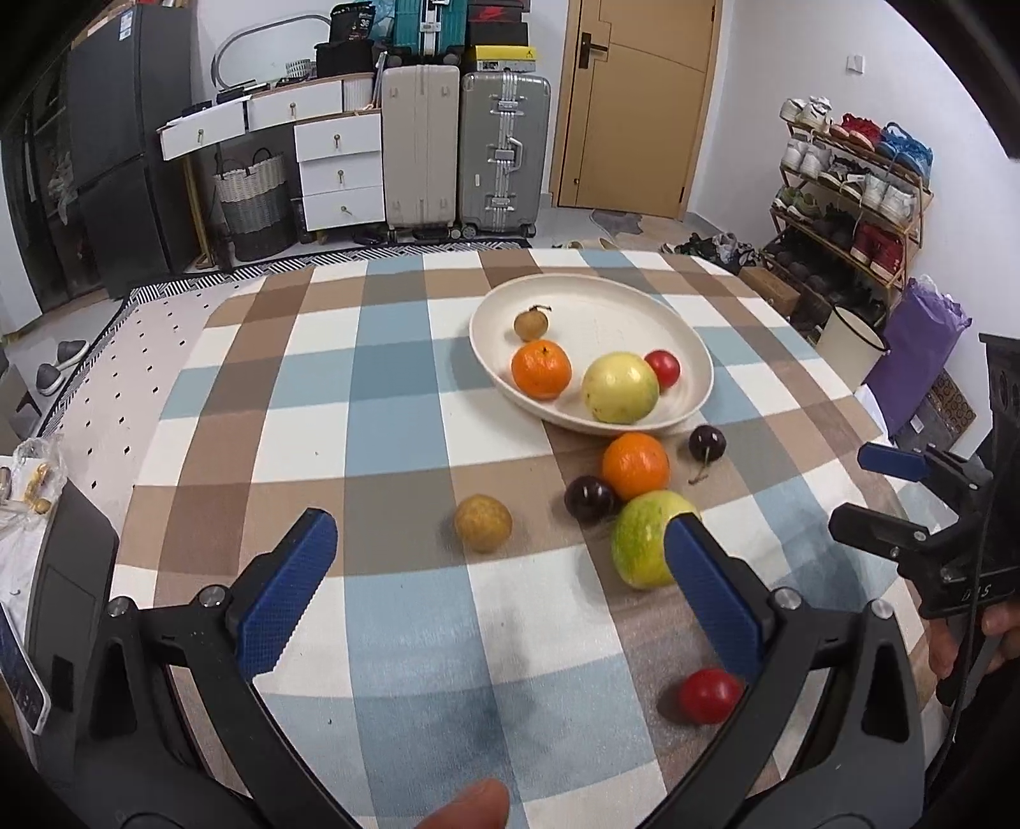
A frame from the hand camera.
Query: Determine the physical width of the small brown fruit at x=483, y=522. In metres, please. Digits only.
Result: 0.034
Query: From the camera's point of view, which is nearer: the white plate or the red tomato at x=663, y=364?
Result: red tomato
